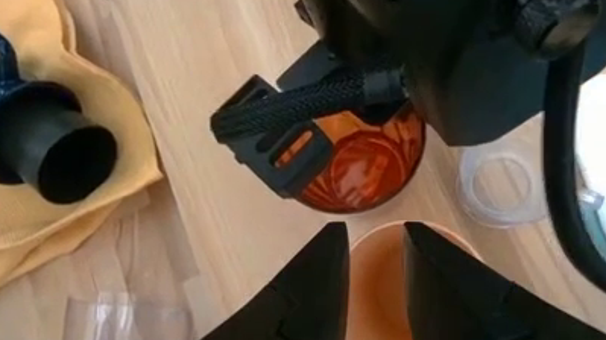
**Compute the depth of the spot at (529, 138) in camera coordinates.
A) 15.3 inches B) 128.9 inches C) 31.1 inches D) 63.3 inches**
A

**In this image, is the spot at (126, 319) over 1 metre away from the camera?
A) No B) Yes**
A

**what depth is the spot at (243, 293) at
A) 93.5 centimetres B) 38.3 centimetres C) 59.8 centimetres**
B

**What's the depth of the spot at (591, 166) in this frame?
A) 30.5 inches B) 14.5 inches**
B

